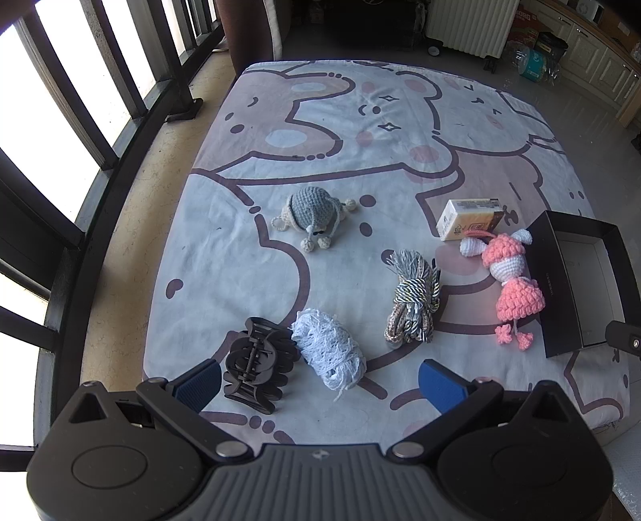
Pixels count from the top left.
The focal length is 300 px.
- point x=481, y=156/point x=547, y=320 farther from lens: Point x=481, y=156.
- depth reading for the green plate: No green plate visible.
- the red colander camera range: Can't see any red colander.
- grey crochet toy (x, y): x=313, y=216
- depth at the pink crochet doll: 29.4 centimetres.
